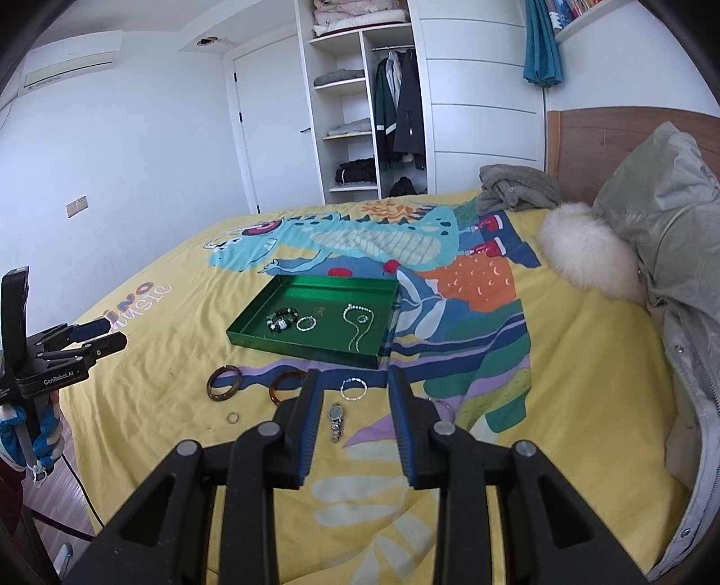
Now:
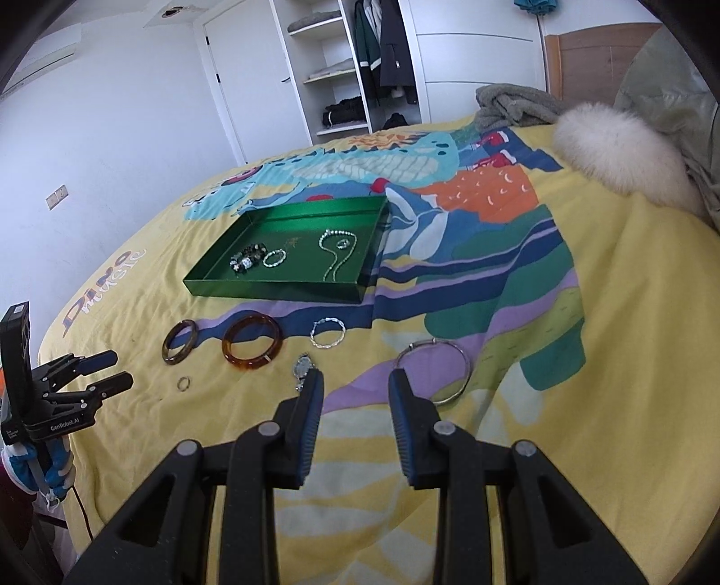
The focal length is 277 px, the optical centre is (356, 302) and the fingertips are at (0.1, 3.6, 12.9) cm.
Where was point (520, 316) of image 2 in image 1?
[489, 385]
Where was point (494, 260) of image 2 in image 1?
[476, 343]
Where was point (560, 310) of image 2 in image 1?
[515, 383]
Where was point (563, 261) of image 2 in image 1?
[523, 348]
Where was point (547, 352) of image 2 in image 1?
[503, 409]
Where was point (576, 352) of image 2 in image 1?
[521, 410]
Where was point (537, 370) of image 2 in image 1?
[496, 420]
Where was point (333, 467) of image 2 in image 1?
[355, 480]
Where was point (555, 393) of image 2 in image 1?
[505, 434]
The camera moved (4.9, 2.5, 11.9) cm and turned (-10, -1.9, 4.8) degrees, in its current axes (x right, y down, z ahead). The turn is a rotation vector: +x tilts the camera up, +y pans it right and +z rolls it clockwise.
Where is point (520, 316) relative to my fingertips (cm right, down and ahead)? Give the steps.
Match in image 1: (489, 385)
Lens distortion: too large to triangulate
Depth by eye ≈ 22.0 cm
Right of the camera ≈ 14.9 cm
Down from the camera ≈ 1.2 cm
From the fingertips = (right, down, depth) − fingertips = (14.9, 1.2, 22.0) − (0.1, 3.6, 12.9) = (14.8, -2.4, 9.1) cm
Would closing now pinch that exact spot? no
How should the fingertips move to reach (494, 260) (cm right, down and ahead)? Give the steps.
Match in image 1: (476, 343)
Lens distortion: too large to triangulate
Depth by eye ≈ 29.2 cm
Right of the camera ≈ 16.1 cm
Down from the camera ≈ -4.9 cm
From the fingertips = (right, down, depth) − fingertips = (16.1, -4.9, 29.2) − (0.1, 3.6, 12.9) = (16.0, -8.5, 16.3) cm
Would closing now pinch that exact spot? no
